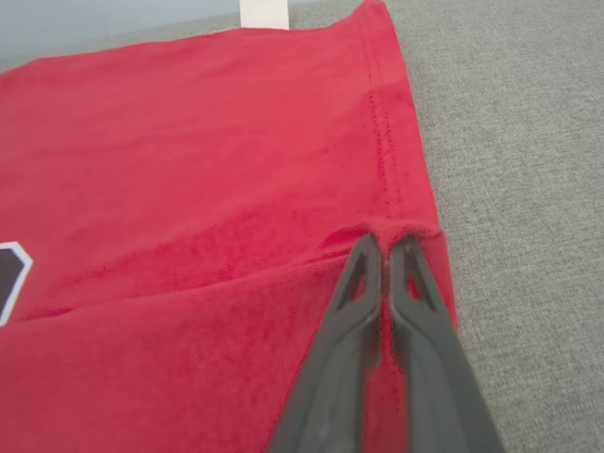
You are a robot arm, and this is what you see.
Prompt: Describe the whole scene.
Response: A folded piece of fabric with a stitched edge lies on a textured surface. The gripper's two fingers reach in from the bottom and are at the fabric's folded edge. A pale tag-like piece sticks out at the top, and a dark shape with a white border is partly visible at the left.

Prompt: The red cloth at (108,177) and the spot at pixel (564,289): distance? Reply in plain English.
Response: Straight-line distance, the red cloth at (108,177) to the spot at pixel (564,289): 179 millimetres.

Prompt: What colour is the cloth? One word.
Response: Red

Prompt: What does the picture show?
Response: It shows a robot gripper at the edge of a folded cloth lying on a flat surface.

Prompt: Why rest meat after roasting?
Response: Resting helps the meat keep its juices when it is cut.

